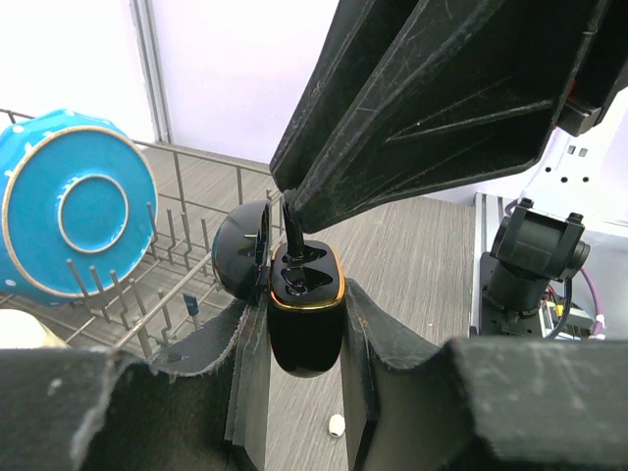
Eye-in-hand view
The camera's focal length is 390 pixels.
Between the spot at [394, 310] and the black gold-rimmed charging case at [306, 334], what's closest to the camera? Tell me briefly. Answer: The black gold-rimmed charging case at [306, 334] is closer to the camera.
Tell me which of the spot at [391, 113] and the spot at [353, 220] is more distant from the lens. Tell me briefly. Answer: That's the spot at [353, 220].
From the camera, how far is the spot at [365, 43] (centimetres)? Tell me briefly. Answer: 11.0 centimetres.
